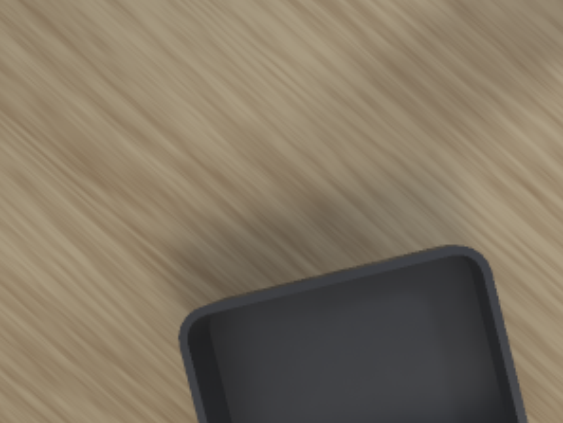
Looking at this photo, what's the depth of the spot at (539, 408)? 34.0cm
Not the pixel distance, the real one: how far is the tray seen at (357, 391) from the spot at (63, 46)? 24.2cm
The spot at (105, 145) and the spot at (416, 84): distance? 16.9cm
What distance is there between the spot at (539, 408) and the spot at (237, 281)? 17.4cm
Depth reading at the tray seen at (357, 391)? 35.1cm
